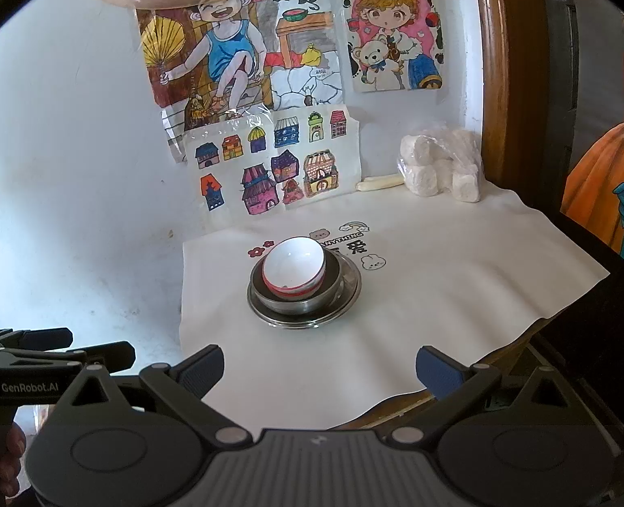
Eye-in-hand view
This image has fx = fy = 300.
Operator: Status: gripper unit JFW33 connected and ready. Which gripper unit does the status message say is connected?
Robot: Unit JFW33
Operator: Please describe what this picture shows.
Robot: An open black gripper faces a table with a pale printed cover, a stack of bowls and metal dishes, and a bag of white items, with colorful pictures on the wall behind.
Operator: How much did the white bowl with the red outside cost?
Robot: Can't tell from the photo.
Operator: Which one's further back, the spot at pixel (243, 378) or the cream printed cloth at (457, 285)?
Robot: cream printed cloth at (457, 285)
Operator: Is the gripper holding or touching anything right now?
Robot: No, its jaws are open and nothing is between them.
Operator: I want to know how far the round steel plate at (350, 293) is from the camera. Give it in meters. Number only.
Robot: 0.394
